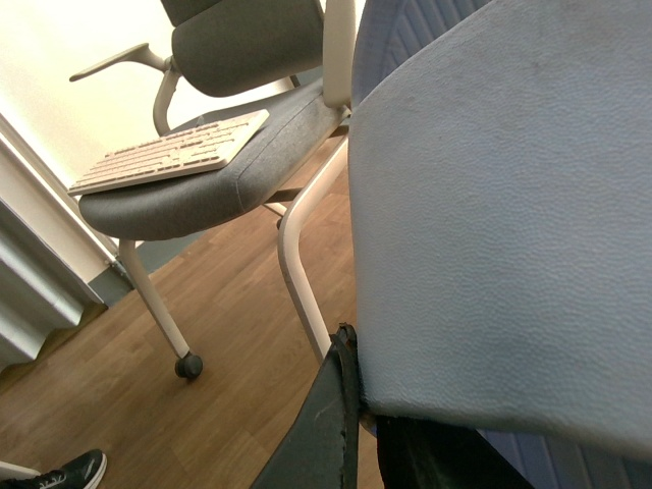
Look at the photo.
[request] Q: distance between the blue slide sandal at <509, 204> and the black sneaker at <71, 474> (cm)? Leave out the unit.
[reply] 105.7
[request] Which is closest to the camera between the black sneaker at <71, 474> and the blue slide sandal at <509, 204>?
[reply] blue slide sandal
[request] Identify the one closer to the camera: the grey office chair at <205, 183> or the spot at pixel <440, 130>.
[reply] spot at pixel <440, 130>
